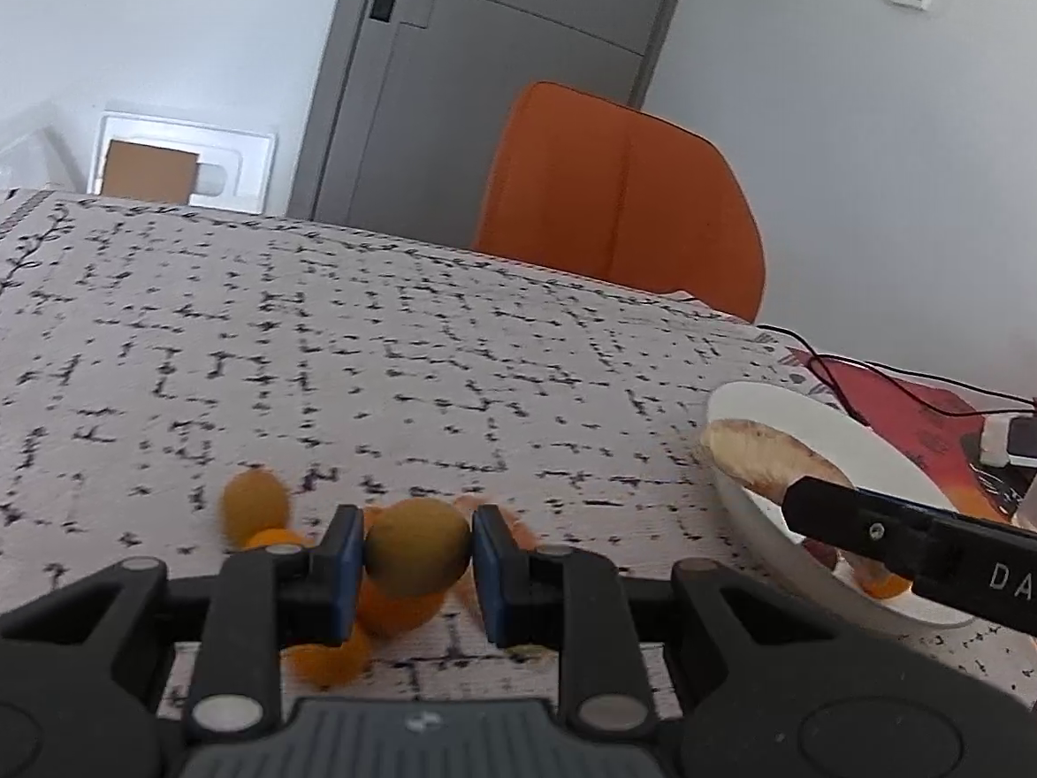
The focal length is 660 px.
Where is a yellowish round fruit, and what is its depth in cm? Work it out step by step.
Location: (420, 542)
Edge pixels: (417, 498), (417, 596)
Size in pixels = 596 - 498 = 98 px
Actual size: about 2.1 cm
Distance = focal length * actual size / size in pixels = 660 * 2.1 / 98 = 14.1 cm
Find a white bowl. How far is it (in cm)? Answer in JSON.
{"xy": [857, 451], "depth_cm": 36.5}
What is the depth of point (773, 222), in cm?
121.1
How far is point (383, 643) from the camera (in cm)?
20.0
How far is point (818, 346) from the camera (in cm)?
107.4
